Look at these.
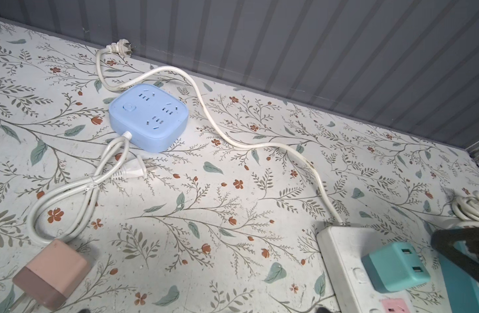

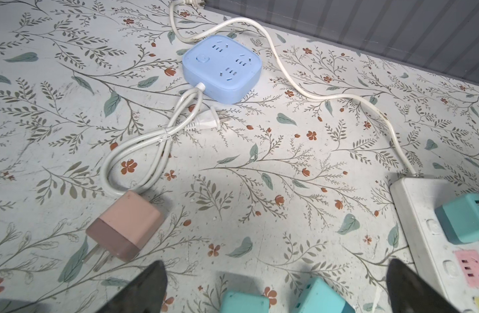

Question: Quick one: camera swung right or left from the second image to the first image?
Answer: right

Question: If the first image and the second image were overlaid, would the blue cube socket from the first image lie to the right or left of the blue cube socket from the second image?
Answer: left

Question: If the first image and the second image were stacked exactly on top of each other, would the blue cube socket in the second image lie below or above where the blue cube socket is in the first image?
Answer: above

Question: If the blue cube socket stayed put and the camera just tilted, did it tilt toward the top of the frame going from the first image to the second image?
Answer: no

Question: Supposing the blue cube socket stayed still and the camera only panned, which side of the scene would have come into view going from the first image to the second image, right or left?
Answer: left

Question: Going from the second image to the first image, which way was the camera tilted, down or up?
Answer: up

